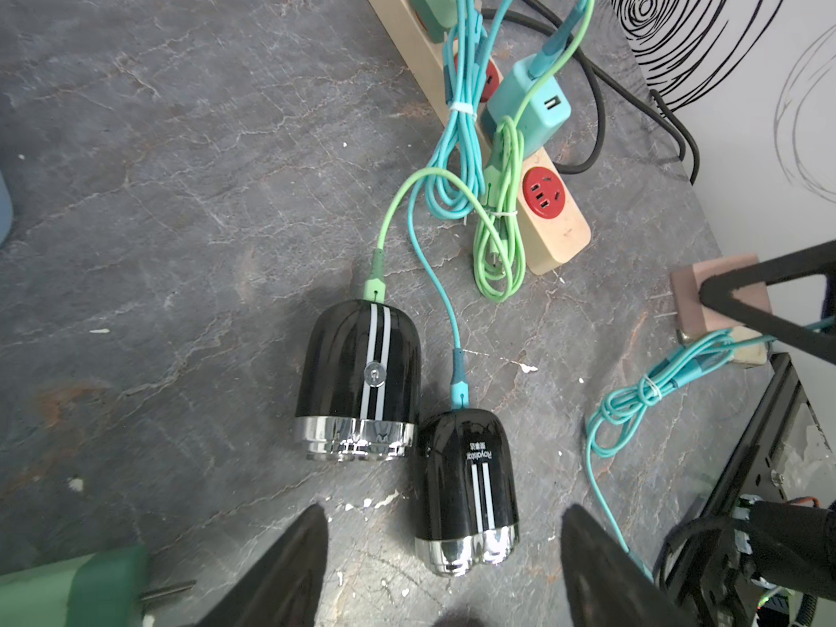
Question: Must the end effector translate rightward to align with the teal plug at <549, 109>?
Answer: yes

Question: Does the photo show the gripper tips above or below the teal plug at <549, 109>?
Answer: below

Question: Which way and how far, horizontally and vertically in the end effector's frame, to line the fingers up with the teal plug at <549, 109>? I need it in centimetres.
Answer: 6.0 centimetres to the right, 9.7 centimetres up

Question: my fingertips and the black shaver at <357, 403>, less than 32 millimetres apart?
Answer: no

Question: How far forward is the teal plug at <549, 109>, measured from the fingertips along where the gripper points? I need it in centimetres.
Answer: 17.1 centimetres

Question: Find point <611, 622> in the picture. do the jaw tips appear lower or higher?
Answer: higher

